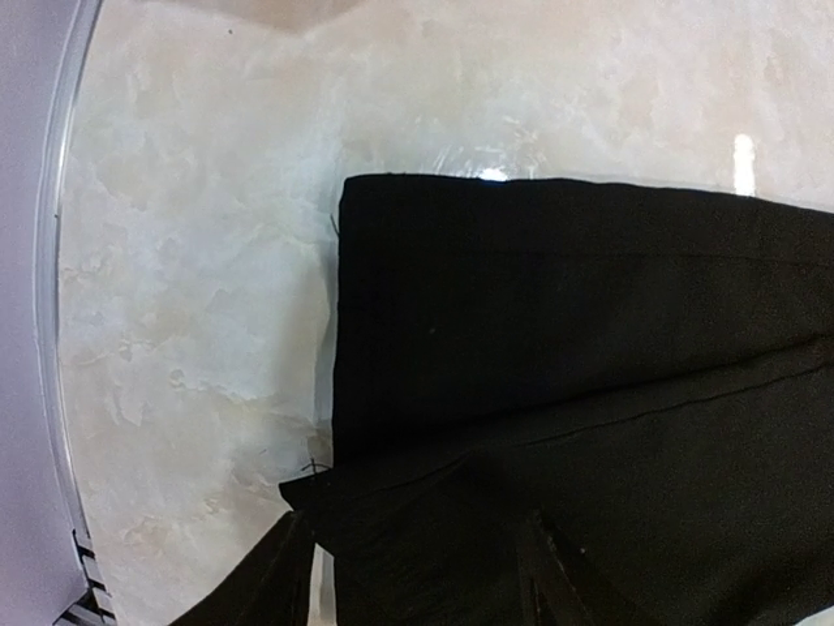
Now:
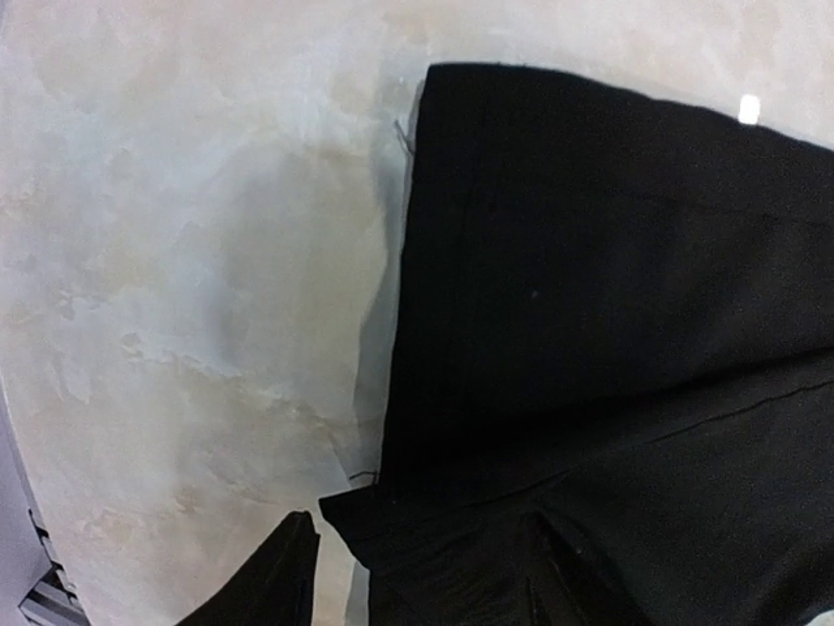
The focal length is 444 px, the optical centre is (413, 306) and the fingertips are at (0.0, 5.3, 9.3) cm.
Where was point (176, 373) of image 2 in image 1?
[209, 399]
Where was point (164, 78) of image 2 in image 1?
[197, 188]
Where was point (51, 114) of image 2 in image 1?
[113, 209]
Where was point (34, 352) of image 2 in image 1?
[96, 387]
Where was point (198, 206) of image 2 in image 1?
[226, 278]
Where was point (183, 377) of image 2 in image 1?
[214, 402]
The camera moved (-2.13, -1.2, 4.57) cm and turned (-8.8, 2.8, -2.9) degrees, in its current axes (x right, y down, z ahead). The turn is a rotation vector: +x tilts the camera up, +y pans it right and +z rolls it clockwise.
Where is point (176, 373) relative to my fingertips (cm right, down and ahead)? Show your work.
Same point in image 1: (209, 399)
Lens distortion: large, but it mostly cancels out here
With the camera's turn undone = (209, 399) rotated by (8.8, -2.8, 2.9) degrees = (183, 320)
Parallax in y = 320 − 373 = -53 px
Pixels from centre = 320 − 306 = 14 px
Depth = (focal length × move down − pixels from centre × move ahead) / parallax = (444 × (-1.2) − 14 × 4.57) / (-53) = (-532.8 − 63.98) / (-53) = -596.78 / (-53) = 11.3 cm
Right of the camera ≈ -6.7 cm
Down from the camera ≈ 1.9 cm
From the fingertips = (right, down, depth) − fingertips = (-6.7, 1.9, 11.3) − (0.0, 5.3, 9.3) = (-6.7, -3.4, 2.0) cm
Between the fingers? no
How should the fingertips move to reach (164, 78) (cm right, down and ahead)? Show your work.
Same point in image 1: (197, 188)
Lens distortion: too large to triangulate
Estimated depth ≈ 9.3 cm
Right of the camera ≈ -6.5 cm
Down from the camera ≈ -5.9 cm
From the fingertips = (right, down, depth) − fingertips = (-6.5, -5.9, 9.3) − (0.0, 5.3, 9.3) = (-6.5, -11.2, 0.0) cm
Between the fingers? no
